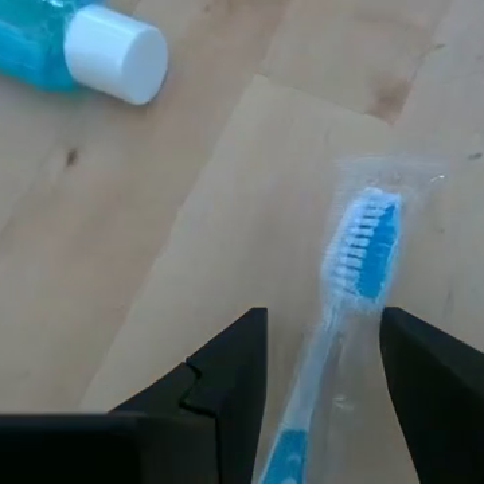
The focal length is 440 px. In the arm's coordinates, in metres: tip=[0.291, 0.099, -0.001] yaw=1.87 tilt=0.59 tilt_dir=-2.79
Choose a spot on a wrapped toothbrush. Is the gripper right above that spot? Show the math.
Wrapped toothbrush: at (352, 291)
Spot straight below the gripper: (321, 324)
Gap right in the image ≈ 0.008 m
Gap up in the image ≈ 0.007 m
Image right, in the arm's axes = (cos(yaw), sin(yaw)) = (cos(1.87), sin(1.87)) = (-0.295, 0.956)
Image up, in the arm's axes = (-sin(yaw), cos(yaw)) = (-0.956, -0.295)
Move = gap right * image right + gap up * image up = 0.008 * (-0.295, 0.956) + 0.007 * (-0.956, -0.295) = (-0.009, 0.006) m
New position = tip + move = (0.291, 0.099) + (-0.009, 0.006) = (0.282, 0.105) m
Distance to move = sqrt((-0.009)^2 + 0.006^2) = 0.011 m
Lined up (within 0.02 m)? 0.011 < 0.02, so yes
